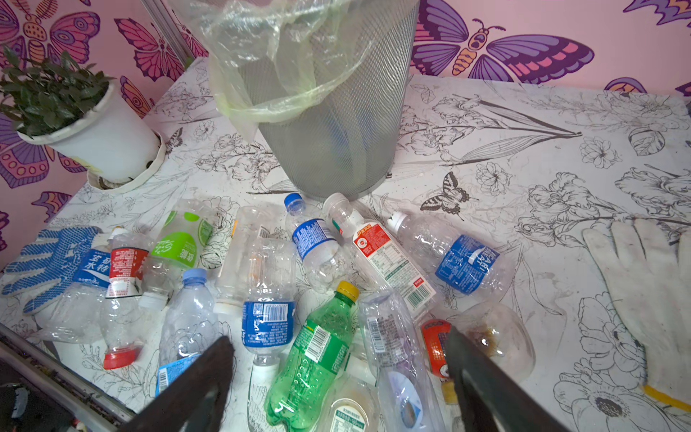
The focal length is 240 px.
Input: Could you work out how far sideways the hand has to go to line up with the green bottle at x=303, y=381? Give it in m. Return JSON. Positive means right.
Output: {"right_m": -0.040}
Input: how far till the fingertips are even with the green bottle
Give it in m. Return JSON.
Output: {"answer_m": 0.096}
